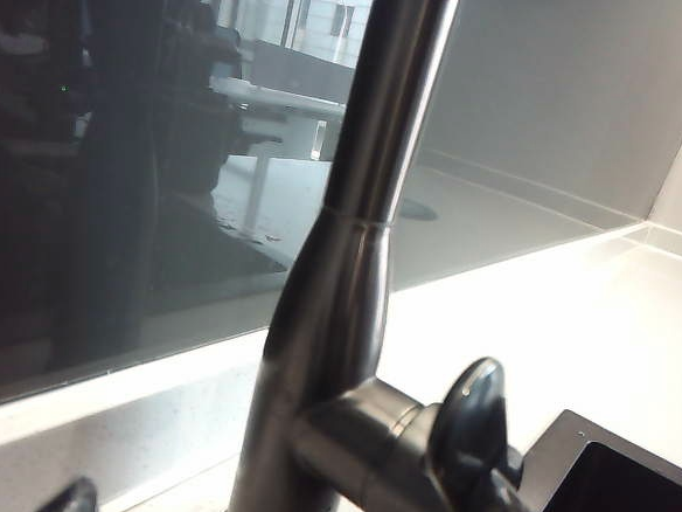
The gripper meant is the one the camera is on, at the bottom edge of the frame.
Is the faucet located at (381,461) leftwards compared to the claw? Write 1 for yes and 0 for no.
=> 0
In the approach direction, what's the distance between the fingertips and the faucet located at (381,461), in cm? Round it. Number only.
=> 5
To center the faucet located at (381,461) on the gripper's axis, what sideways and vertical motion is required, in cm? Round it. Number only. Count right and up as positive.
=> (2, -4)
